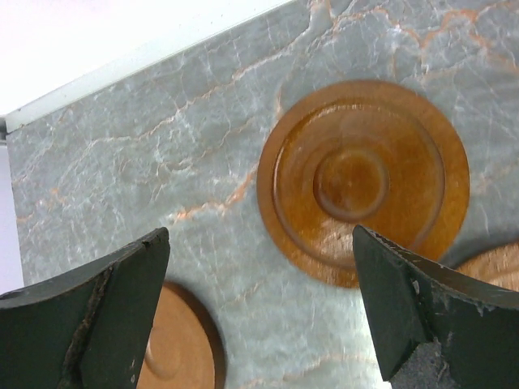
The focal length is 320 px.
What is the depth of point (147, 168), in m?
0.251
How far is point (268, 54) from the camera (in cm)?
19.6
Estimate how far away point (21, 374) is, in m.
0.063
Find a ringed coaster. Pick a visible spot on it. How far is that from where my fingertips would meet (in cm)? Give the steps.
Where the fingertips would meet: pixel (260, 237), depth ≈ 14.9 cm
Ringed coaster: pixel (362, 153), depth ≈ 16.5 cm
Forward = object depth - fingertip depth = 16.5 - 14.9 = 1.6 cm
Right of the fingertips ≈ 5.3 cm
Down from the fingertips ≈ -4.1 cm
Straight-line distance = √(forward² + right² + down²) = √(1.6² + 5.3² + (-4.1)²) = 6.9 cm
